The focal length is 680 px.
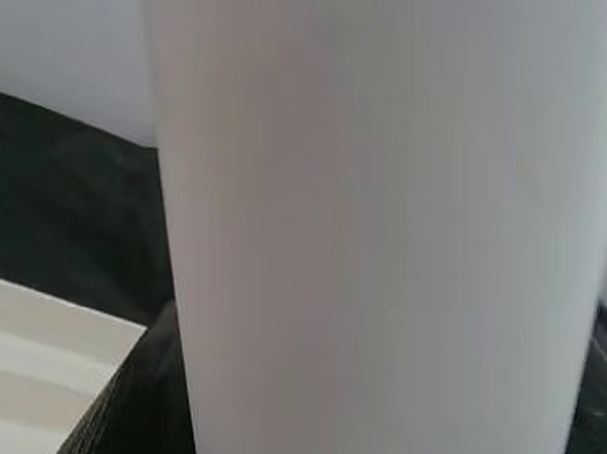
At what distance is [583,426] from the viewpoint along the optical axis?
6.0cm

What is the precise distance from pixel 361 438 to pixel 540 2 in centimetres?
3.5

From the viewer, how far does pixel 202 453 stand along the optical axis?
5.9 centimetres

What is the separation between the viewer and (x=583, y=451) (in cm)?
5.8

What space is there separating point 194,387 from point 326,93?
1.07 inches

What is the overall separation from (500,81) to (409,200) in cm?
1.1

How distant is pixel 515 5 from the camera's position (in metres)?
0.049

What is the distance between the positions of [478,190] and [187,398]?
0.033 m

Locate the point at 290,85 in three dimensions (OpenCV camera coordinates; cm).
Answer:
(-0.1, -1.1, 5.2)

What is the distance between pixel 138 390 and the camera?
2.49 inches

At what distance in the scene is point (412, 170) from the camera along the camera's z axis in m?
0.052

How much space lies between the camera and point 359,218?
5.4 cm

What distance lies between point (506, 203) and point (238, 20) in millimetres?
25

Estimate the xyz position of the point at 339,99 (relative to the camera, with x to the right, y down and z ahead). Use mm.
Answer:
(3, -9, 52)

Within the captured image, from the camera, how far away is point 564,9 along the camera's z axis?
50 mm

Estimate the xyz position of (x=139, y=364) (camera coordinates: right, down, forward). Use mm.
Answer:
(-17, 14, 67)

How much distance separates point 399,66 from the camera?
50 millimetres
